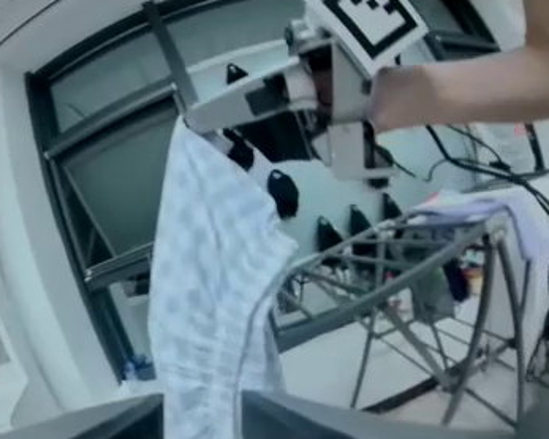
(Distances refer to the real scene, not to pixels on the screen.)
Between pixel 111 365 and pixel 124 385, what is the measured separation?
0.14m

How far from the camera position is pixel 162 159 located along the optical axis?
1.27 m

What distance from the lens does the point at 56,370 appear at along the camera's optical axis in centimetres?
66.8

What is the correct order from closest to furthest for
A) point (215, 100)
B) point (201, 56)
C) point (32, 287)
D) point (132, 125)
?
point (215, 100) < point (32, 287) < point (132, 125) < point (201, 56)

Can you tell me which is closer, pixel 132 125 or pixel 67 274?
pixel 67 274

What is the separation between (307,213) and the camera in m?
1.31

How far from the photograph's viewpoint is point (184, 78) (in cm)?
114.3

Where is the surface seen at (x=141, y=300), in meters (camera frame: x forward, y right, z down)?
(1.260, -0.804, 0.484)

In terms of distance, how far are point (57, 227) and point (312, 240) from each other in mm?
1379

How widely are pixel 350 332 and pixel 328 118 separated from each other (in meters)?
1.23

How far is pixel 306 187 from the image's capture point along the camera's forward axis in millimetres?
1320

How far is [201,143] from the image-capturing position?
17.7 cm

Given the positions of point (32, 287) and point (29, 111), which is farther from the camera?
point (29, 111)

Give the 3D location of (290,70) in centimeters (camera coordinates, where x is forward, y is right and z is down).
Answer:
(16.7, 1.5, -10.3)

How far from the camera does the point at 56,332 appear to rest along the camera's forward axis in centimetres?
69.6

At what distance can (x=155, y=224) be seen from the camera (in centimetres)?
134.0

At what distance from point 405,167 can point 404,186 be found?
113mm

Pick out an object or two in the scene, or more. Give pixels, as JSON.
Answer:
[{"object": "metal drying rack", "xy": [391, 254]}, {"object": "garment", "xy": [215, 289]}]
